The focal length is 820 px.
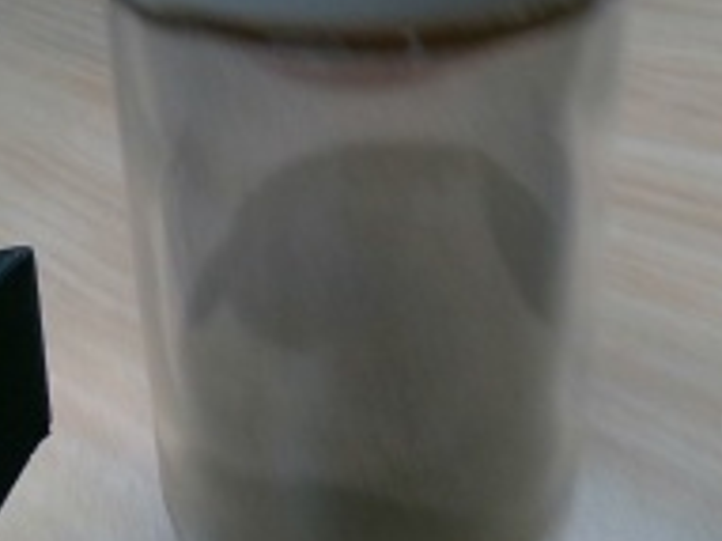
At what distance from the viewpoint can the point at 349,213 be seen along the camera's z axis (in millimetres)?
104

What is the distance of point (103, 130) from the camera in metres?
0.28

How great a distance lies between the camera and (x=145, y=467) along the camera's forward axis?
177 millimetres

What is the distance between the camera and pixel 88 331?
20.7cm

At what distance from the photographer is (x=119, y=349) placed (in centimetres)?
20.2
